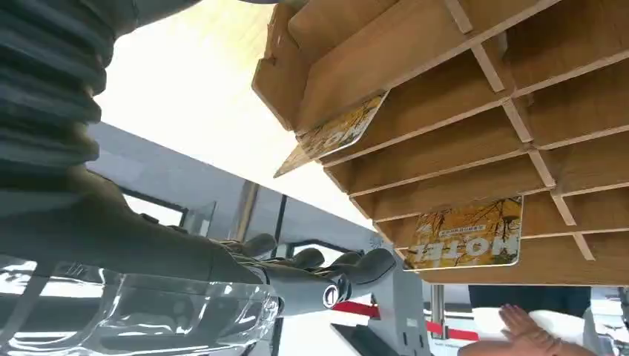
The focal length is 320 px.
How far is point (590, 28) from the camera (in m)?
0.11
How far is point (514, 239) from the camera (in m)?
0.13
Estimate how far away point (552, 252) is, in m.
0.17
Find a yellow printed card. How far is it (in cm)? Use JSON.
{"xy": [468, 235], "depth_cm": 15.2}
